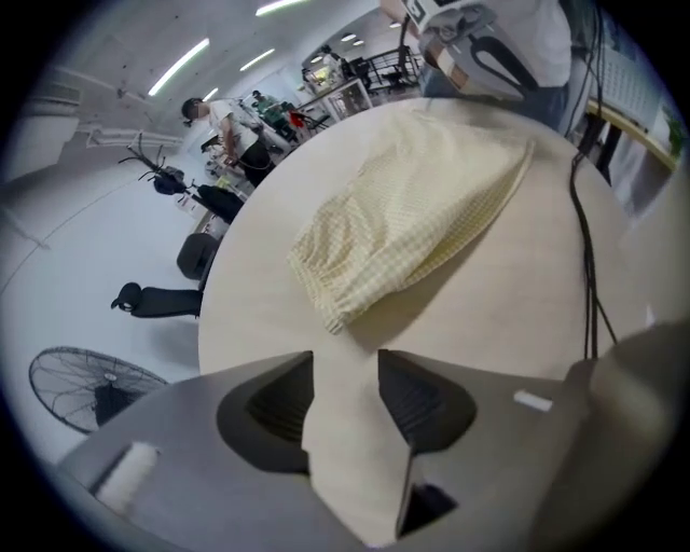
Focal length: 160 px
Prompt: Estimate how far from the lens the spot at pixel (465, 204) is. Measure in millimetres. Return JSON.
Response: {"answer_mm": 136}

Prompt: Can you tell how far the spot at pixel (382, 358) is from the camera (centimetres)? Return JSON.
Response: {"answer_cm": 9.3}

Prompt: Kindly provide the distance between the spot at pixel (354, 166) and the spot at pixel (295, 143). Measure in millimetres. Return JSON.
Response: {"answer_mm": 3798}

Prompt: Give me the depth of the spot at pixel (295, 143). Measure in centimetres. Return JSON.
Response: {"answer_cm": 283.4}

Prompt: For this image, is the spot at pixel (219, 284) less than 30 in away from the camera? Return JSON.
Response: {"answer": true}

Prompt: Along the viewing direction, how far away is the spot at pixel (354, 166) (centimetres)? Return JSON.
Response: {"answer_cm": 28.7}

